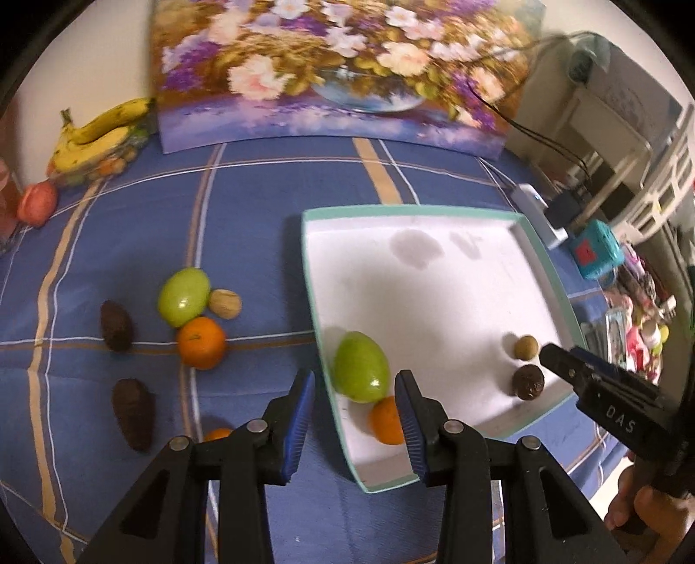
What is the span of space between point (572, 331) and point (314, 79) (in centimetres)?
46.0

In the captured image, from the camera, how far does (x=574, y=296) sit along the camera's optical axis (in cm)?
29.6

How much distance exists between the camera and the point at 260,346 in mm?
197

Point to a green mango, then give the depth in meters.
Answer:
(361, 366), 0.170 meters

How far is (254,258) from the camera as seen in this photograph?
22.7 cm

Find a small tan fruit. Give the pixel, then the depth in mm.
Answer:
[527,347], 216 mm

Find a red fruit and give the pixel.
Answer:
[37, 203]

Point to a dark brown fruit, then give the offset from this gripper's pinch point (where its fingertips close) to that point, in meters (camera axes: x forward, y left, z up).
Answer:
(528,382), offset (0.063, -0.159, -0.034)

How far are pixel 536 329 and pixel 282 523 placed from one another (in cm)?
31.2

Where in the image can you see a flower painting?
(342, 70)

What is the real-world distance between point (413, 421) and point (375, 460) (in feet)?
0.396

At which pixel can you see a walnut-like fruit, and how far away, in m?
[224, 304], 0.189 m

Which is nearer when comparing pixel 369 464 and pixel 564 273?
pixel 369 464

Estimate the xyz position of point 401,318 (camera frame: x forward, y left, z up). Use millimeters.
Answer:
(226, -43, -11)

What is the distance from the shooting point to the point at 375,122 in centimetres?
33.1

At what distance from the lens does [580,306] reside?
0.956ft

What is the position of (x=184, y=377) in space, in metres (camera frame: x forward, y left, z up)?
(0.173, 0.130, -0.056)

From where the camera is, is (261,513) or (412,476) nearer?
(261,513)

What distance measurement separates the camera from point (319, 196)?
27.0cm

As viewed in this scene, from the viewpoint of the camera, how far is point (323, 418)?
0.602ft

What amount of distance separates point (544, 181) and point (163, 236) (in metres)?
0.720

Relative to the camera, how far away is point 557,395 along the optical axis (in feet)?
0.712
